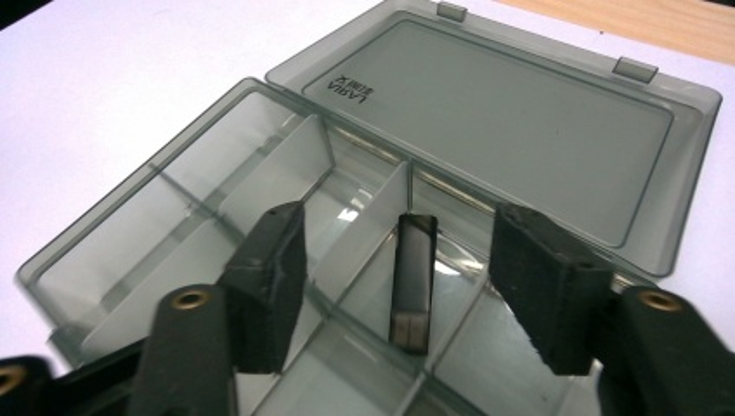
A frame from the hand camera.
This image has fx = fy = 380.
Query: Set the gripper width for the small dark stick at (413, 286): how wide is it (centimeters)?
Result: 1.6cm
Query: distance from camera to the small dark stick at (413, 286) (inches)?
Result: 6.1in
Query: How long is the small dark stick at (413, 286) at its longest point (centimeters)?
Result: 5.8cm
